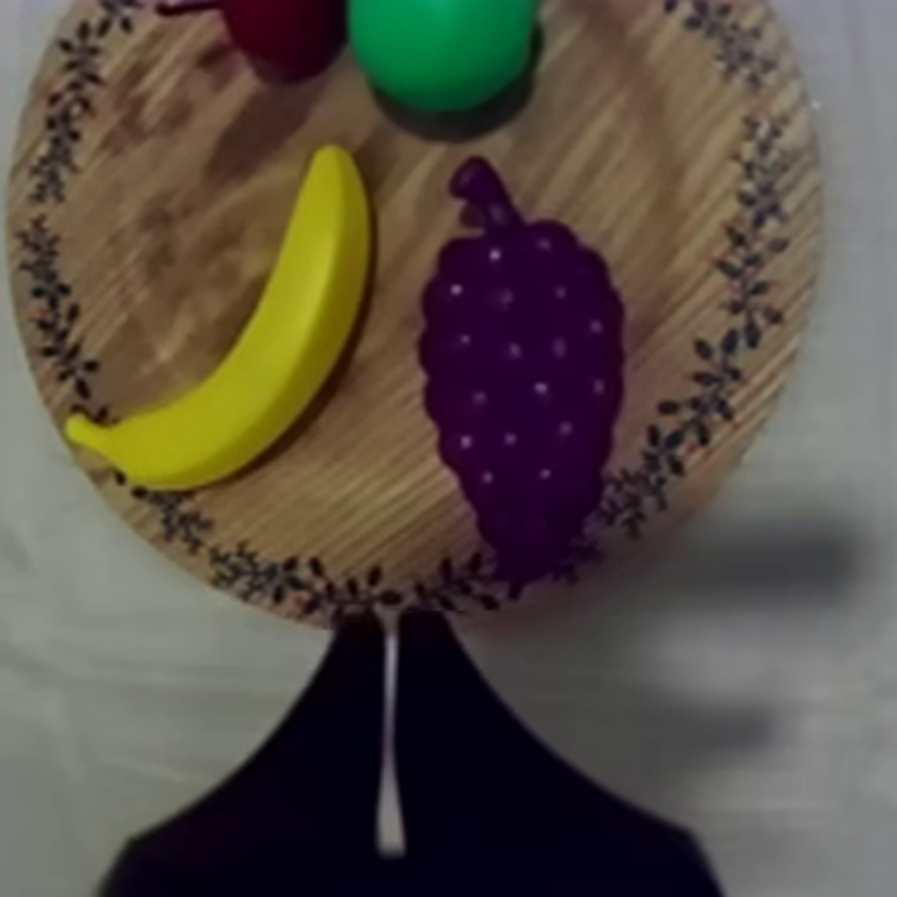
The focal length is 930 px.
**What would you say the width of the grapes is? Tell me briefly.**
About 6.4 cm, judging by the image.

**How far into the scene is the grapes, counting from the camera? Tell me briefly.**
Maybe 28.3 cm.

